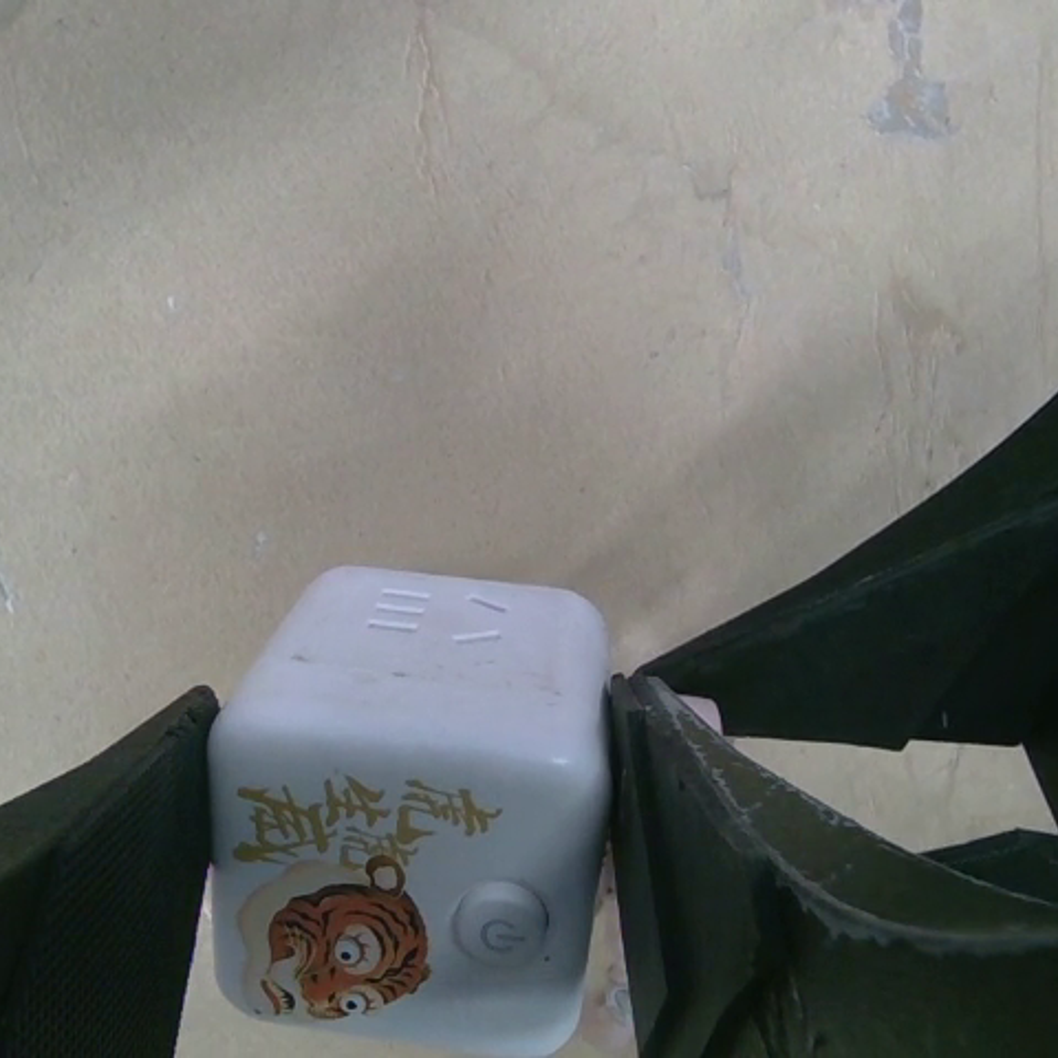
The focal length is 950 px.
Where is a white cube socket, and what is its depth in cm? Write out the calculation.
Pixel: (406, 739)
Edges: (213, 788), (603, 830)
Size in pixels = √((603 - 213)² + (830 - 788)²) = 392 px
Physical size ≈ 5.3 cm
Distance = focal length · physical size / size in pixels = 950 · 5.3 / 392 = 12.8 cm
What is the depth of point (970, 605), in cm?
14.9
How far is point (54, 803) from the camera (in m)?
0.10
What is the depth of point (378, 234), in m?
0.23
